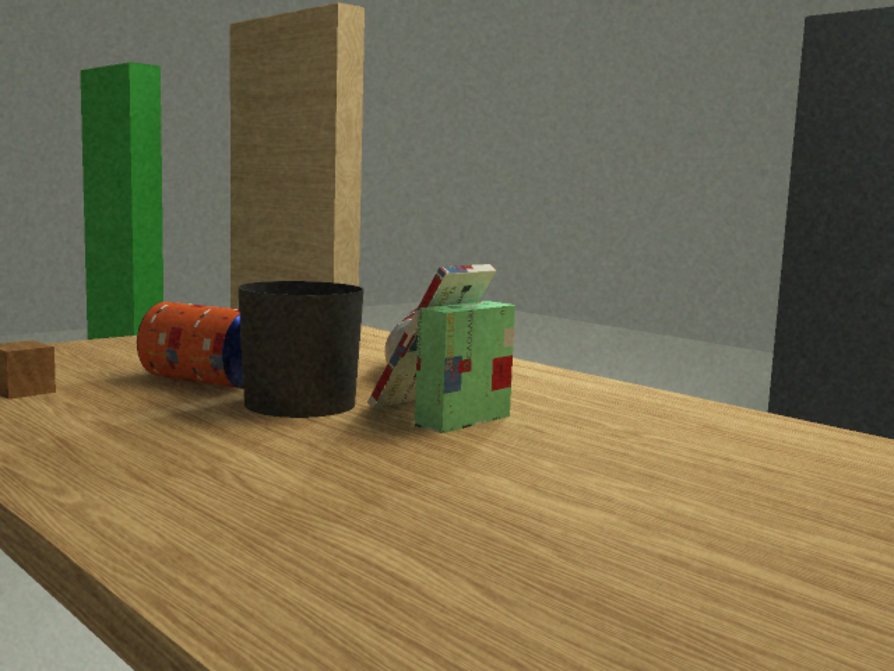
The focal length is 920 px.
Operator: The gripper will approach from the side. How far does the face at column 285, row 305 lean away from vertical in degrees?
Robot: roughly 3 deg
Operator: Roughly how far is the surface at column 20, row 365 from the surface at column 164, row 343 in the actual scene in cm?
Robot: roughly 12 cm
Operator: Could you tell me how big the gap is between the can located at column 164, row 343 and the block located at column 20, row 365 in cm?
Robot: roughly 8 cm
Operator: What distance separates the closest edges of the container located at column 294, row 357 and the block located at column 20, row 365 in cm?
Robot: roughly 17 cm
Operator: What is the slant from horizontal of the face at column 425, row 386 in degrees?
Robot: roughly 90 deg
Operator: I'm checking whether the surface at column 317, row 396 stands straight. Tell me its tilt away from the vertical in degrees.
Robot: roughly 3 deg
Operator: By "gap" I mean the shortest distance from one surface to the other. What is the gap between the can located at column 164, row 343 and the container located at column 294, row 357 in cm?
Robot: roughly 2 cm
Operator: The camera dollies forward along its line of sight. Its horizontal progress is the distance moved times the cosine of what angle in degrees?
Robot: roughly 9 deg
